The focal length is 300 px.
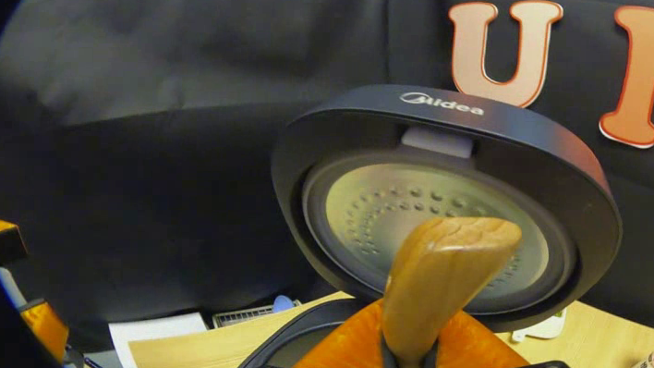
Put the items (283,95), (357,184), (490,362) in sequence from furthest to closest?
(283,95)
(357,184)
(490,362)

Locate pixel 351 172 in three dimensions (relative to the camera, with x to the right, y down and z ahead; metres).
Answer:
(0.014, -0.008, 0.176)

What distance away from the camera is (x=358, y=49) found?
840mm

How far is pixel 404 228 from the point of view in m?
0.190

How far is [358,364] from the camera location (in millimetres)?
87

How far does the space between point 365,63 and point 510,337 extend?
88.4 centimetres

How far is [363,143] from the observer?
136mm

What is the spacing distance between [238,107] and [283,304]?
0.889 m

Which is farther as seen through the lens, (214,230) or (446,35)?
(214,230)

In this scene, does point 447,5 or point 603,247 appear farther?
point 447,5

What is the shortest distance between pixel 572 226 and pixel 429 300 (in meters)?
0.080

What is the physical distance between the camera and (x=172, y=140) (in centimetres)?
82.2

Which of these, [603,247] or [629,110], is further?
[629,110]

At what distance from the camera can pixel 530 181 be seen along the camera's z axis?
96 millimetres

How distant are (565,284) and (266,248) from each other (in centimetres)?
110.5

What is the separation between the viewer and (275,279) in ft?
3.921

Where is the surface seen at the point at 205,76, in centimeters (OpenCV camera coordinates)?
(-40.2, -36.0, 82.2)

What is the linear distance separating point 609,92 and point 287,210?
573 mm

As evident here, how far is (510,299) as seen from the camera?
17.4 cm

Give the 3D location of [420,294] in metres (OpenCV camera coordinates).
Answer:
(0.026, 0.039, 0.081)

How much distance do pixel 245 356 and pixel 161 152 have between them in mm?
663

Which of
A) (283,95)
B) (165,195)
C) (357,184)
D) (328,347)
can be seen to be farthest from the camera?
(283,95)

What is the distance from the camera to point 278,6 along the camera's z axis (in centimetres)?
78.0
